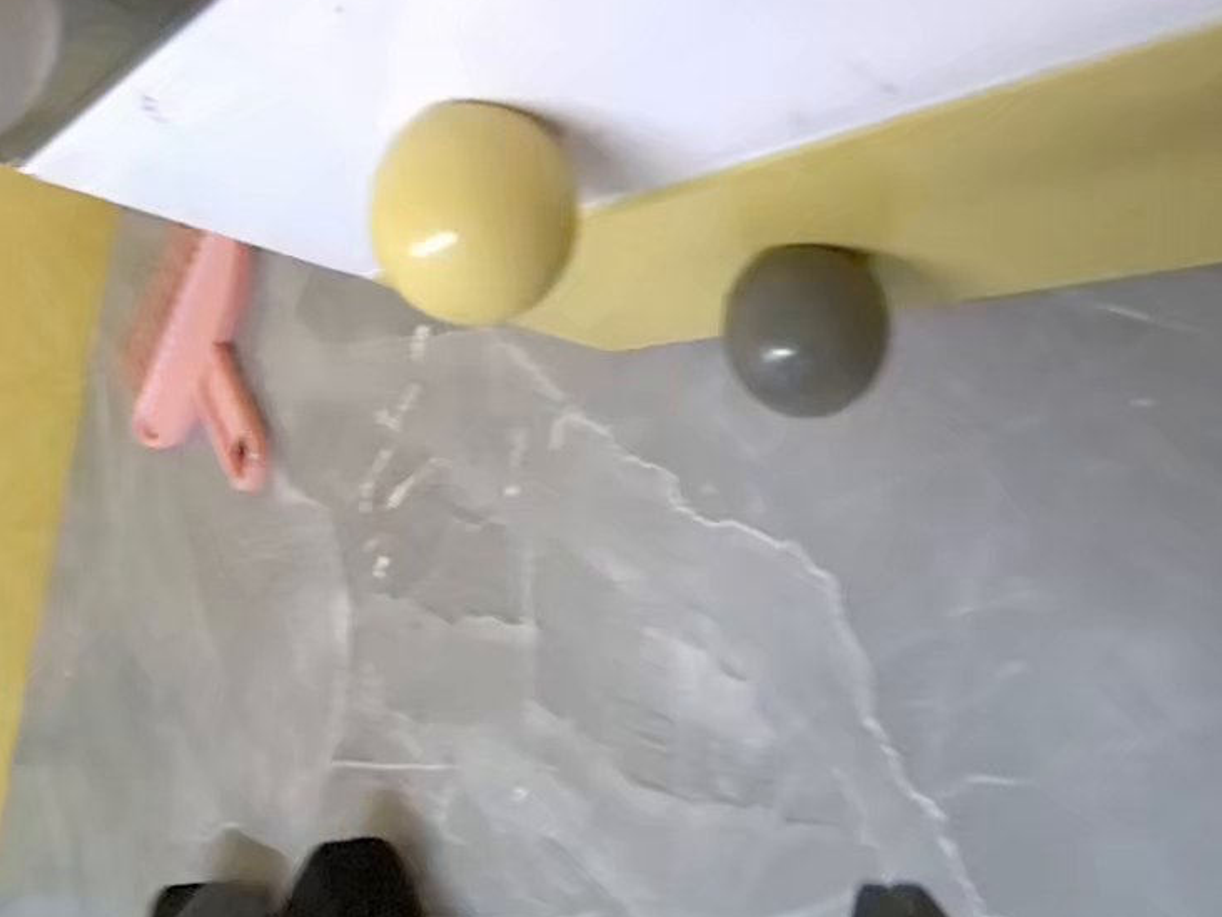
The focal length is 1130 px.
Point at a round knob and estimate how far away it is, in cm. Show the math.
Location: (478, 216)
Opposite edges: (371, 213), (576, 213)
Apparent size = 576 - 371 = 205 px
Physical size ≈ 2.8 cm
Depth = focal length × physical size / apparent size = 1130 × 2.8 / 205 = 15.4 cm
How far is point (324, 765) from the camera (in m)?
0.356
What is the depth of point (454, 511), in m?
0.332
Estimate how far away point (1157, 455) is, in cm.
18.3
